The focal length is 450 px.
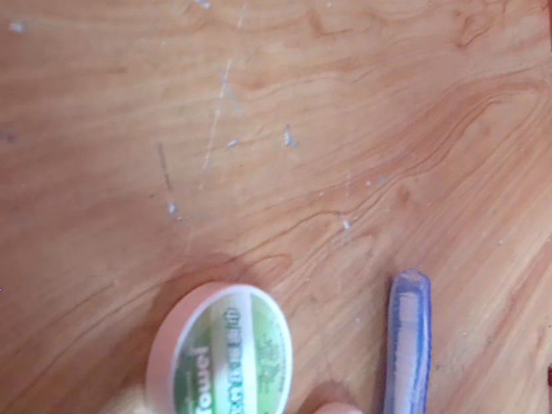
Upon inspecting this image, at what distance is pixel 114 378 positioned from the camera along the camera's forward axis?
101 millimetres

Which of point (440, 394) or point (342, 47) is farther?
point (440, 394)

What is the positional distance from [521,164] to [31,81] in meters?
0.321

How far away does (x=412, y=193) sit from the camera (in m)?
0.213

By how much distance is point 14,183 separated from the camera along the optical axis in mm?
86

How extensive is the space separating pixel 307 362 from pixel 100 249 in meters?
0.086

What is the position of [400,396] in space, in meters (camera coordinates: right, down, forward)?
(0.049, 0.072, 0.187)

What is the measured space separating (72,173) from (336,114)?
103mm

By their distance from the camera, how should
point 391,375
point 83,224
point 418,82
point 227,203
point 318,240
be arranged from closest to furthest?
point 83,224 < point 227,203 < point 318,240 < point 391,375 < point 418,82

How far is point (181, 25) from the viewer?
119 millimetres

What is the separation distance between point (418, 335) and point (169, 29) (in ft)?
0.476

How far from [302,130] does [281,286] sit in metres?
0.050

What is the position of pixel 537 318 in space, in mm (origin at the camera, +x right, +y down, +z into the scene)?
(191, 79, 358)

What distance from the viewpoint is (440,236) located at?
0.235 metres

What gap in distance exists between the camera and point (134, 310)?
106 mm

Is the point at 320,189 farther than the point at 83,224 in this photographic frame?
Yes

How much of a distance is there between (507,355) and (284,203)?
23.4cm

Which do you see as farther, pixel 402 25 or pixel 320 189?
pixel 402 25

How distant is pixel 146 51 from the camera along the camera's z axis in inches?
4.34

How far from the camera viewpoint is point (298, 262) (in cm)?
15.3

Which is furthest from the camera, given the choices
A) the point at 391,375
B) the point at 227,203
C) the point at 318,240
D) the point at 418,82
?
the point at 418,82

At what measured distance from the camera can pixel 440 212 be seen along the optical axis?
0.235 m

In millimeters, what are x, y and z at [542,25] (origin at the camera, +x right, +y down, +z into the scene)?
(195, -125, 370)
